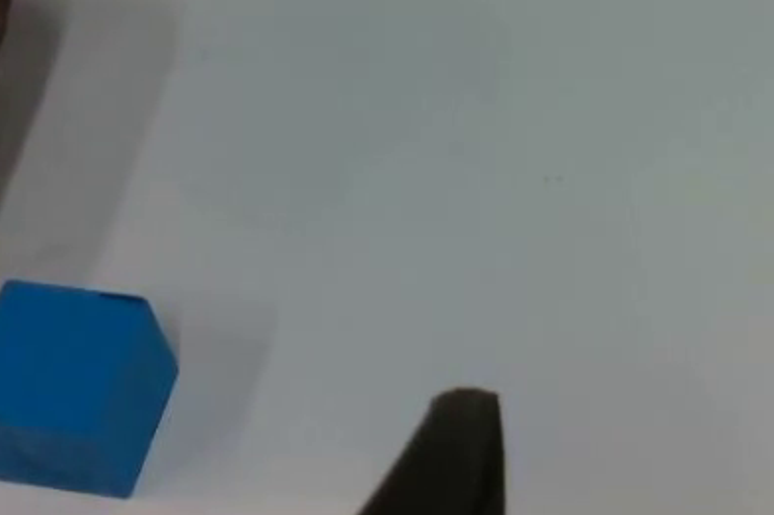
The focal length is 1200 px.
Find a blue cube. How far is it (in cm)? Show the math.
Pixel: (64, 387)
Endpoints: (45, 485), (74, 288)
Size in the image = √((74 - 45)² + (485 - 288)²) = 199 px
Actual size ≈ 6.6 cm
Distance from the camera = focal length × actual size / size in the image = 1200 × 6.6 / 199 = 39.8 cm
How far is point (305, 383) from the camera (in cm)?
43.1
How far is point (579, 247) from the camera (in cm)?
46.7
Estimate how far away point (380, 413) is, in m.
0.423
